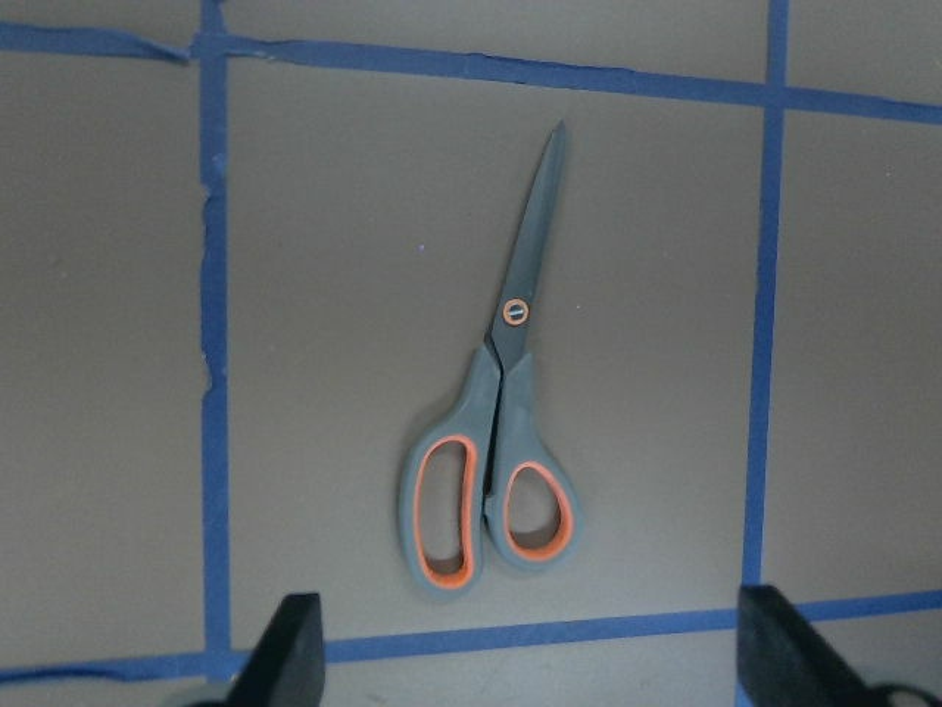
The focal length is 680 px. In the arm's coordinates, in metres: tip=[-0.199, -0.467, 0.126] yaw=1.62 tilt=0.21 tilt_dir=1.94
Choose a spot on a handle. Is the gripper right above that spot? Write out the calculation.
Handle: pixel (465, 426)
Going straight down, the gripper lands at: (444, 481)
Error right in the image ≈ 0.008 m
Error up in the image ≈ 0.025 m
Image right, in the arm's axes = (cos(yaw), sin(yaw)) = (cos(1.62), sin(1.62)) = (-0.049, 0.999)
Image up, in the arm's axes = (-sin(yaw), cos(yaw)) = (-0.999, -0.049)
Move = error right · image right + error up · image up = 0.008 · (-0.049, 0.999) + 0.025 · (-0.999, -0.049) = (-0.025, 0.007) m
New position = tip + move = (-0.199, -0.467) + (-0.025, 0.007) = (-0.224, -0.460) m
Distance to move = √((-0.025)² + 0.007²) = 0.026 m
Lined up (within 0.02 m)? 0.026 ≥ 0.02, so no
